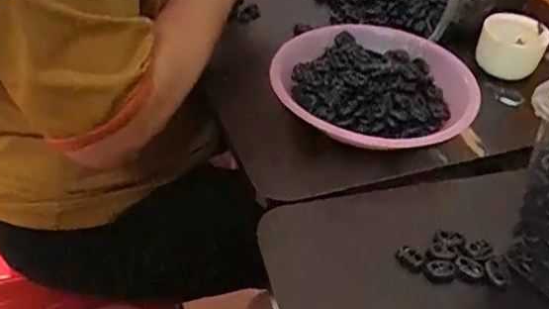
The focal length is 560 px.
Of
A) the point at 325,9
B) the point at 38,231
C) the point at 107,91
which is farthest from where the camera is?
the point at 325,9

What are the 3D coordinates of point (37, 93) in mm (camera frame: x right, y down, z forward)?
(-185, -47, 434)

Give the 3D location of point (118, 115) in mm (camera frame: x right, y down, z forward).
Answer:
(-130, -33, 465)

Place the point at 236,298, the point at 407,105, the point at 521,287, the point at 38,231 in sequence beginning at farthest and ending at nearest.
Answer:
1. the point at 236,298
2. the point at 38,231
3. the point at 407,105
4. the point at 521,287

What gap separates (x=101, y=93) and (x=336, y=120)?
20.5cm

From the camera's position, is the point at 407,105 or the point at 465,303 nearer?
the point at 465,303

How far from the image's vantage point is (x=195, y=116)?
0.65 metres

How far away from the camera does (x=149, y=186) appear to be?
0.63m

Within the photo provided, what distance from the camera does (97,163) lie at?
52.9 cm

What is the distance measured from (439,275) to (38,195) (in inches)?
15.54

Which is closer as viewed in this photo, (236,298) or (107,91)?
(107,91)

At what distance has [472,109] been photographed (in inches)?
20.67

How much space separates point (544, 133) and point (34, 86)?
14.27 inches

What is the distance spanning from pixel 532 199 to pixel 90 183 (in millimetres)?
407

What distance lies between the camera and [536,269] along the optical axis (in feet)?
1.32

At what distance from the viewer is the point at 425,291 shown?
417mm

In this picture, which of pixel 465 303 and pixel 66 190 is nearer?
pixel 465 303

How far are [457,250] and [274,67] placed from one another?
0.26 m

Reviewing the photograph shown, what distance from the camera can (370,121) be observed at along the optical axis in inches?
20.30

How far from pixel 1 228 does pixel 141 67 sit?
26.9 cm

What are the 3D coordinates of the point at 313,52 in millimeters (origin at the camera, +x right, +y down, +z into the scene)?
(41, -109, 602)

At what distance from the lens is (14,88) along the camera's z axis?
43.4cm

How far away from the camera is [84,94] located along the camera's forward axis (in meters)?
0.43
